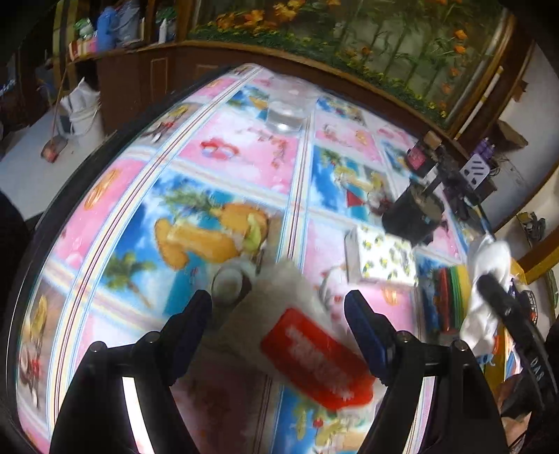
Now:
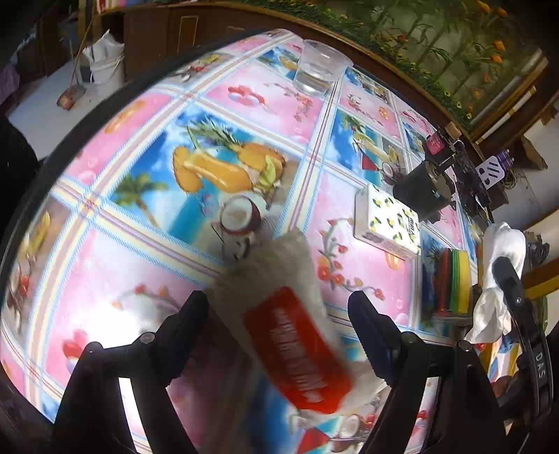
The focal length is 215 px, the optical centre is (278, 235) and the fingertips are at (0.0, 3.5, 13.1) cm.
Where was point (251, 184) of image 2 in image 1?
[237, 251]
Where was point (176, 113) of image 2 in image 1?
[151, 180]
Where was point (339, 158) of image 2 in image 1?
[323, 200]
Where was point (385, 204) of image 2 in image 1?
[376, 245]
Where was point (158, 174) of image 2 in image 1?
[144, 252]
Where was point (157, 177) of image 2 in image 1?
[143, 255]
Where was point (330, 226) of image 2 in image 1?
[323, 278]
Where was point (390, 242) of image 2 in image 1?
[385, 282]
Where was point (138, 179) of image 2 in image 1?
[124, 259]
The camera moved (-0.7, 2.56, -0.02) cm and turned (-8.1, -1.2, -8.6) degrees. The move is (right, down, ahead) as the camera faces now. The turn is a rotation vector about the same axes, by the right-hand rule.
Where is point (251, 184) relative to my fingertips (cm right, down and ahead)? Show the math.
Same point in image 1: (237, 251)
Lens distortion: small
Without the rotation = (237, 251) rotated by (8.1, 1.2, 8.6) degrees = (242, 215)
Disparity in y = 215 - 184 = 31 px
Pixels from centre = 215 - 235 = -20 px
Depth = (focal length * move down - pixels from centre * move ahead) / disparity = (215 * 2.56 - (-20) * (-0.02)) / 31 = (550.4 - 0.4) / 31 = 550 / 31 = 17.7 cm
Right of the camera = (x - centre x) * depth / focal length = (251 - 278) * 17.7 / 215 = -2.2 cm
Down from the camera = (y - centre y) * depth / focal length = (184 - 235) * 17.7 / 215 = -4.2 cm
Offset = (right, down, depth) - fingertips = (-2.2, -4.2, 17.7) - (0.0, 3.5, 13.1) = (-2.2, -7.7, 4.6) cm
Between the fingers? no
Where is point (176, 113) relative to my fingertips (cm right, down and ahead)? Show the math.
Same point in image 1: (151, 180)
Lens distortion: too large to triangulate
Depth by eye ≈ 16.9 cm
Right of the camera ≈ -10.0 cm
Down from the camera ≈ -11.9 cm
Offset = (right, down, depth) - fingertips = (-10.0, -11.9, 16.9) - (0.0, 3.5, 13.1) = (-10.0, -15.4, 3.8) cm
Between the fingers? no
